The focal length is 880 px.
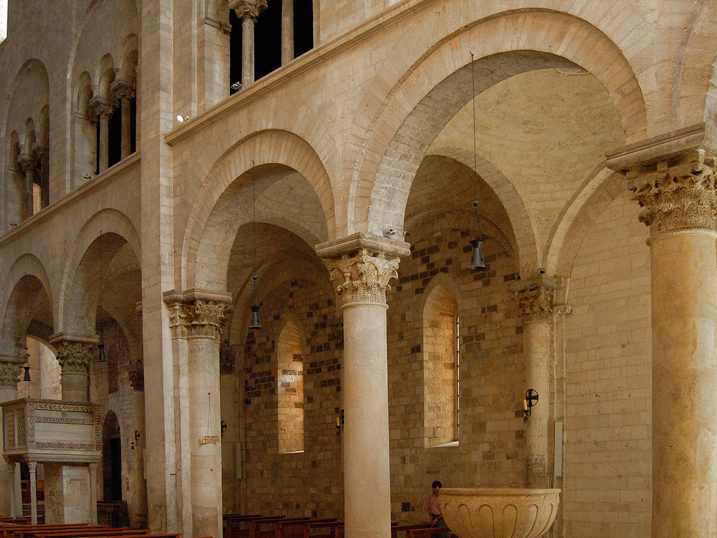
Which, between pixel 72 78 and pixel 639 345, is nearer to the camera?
pixel 639 345

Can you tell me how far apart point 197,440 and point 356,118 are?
18.9 feet

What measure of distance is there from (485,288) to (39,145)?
11828 millimetres

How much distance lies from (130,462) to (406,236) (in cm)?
1148

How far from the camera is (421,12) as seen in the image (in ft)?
34.4

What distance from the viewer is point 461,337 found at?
16.6m

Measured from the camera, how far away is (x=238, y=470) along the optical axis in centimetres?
2136

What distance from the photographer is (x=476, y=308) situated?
16.3 meters

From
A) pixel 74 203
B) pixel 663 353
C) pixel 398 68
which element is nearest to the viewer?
pixel 663 353

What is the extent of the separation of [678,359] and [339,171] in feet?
17.1

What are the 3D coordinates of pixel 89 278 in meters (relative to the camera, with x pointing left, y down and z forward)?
(5.65, 0.20, 18.37)

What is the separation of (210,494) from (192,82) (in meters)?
6.74

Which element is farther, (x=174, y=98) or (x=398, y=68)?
(x=174, y=98)

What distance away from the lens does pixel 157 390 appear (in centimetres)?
1420

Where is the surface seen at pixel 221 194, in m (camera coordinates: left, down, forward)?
(2.14, -1.16, 13.73)

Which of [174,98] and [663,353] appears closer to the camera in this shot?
[663,353]

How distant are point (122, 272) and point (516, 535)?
50.9ft

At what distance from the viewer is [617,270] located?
14.1m

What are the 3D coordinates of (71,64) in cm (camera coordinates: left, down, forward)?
(645, -460, 1970)

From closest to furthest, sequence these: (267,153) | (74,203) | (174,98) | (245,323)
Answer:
(267,153), (174,98), (74,203), (245,323)

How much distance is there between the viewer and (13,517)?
1838 centimetres

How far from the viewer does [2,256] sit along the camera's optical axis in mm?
22005

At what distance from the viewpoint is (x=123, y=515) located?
2424 cm
